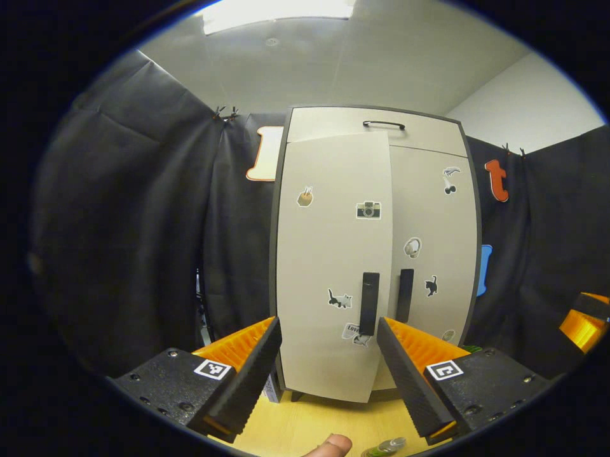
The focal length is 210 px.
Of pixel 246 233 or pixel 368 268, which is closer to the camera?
pixel 368 268

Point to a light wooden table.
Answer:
(319, 422)

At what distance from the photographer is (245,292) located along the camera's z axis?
794mm

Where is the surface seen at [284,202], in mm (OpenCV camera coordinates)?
(-45, -64, 429)

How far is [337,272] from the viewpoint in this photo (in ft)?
1.186

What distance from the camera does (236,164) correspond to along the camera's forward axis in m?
0.833

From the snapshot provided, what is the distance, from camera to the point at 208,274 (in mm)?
768

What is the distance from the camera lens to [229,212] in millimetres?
815

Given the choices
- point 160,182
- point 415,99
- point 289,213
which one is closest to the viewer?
point 289,213

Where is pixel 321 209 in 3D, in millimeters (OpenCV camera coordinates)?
(31, -42, 387)

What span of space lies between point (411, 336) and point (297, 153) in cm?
43.6

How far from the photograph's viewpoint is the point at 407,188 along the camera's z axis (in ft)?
1.235

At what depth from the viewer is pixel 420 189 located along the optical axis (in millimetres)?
371

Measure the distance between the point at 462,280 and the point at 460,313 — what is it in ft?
0.327

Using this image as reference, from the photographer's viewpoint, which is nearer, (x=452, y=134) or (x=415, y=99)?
(x=452, y=134)

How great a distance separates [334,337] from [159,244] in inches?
24.05

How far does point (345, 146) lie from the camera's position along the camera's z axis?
0.369 m

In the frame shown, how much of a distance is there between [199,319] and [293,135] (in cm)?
87.8
